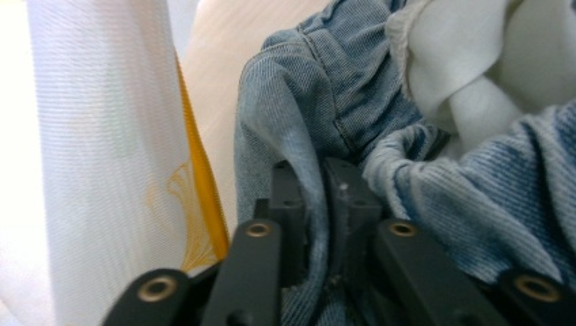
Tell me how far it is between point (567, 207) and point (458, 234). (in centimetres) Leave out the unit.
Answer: 2.2
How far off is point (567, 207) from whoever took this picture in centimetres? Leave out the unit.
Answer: 6.4
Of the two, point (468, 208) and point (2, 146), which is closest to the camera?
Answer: point (468, 208)
